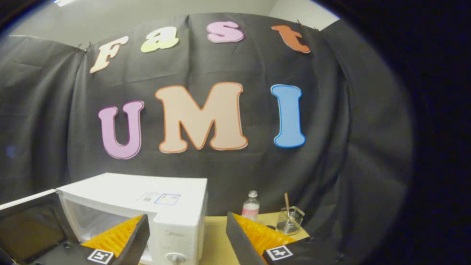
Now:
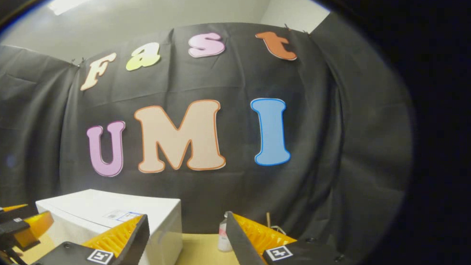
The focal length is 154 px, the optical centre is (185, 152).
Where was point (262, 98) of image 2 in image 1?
[281, 85]
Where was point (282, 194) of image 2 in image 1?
[298, 176]
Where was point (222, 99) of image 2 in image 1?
[244, 83]
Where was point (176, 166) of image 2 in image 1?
[199, 146]
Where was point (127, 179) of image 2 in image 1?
[143, 161]
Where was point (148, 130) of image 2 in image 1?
[170, 109]
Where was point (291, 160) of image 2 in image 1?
[305, 144]
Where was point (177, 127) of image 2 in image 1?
[200, 107]
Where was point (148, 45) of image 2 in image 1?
[163, 28]
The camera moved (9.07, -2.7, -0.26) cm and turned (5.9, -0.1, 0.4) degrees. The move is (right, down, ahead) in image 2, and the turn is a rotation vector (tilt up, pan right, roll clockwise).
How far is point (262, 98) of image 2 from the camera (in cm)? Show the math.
In image 1: (281, 85)
Lens distortion: too large to triangulate
Estimated depth ≈ 52.4 cm
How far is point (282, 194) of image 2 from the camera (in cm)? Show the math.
In image 1: (298, 176)
Lens distortion: too large to triangulate
Estimated depth ≈ 49.9 cm
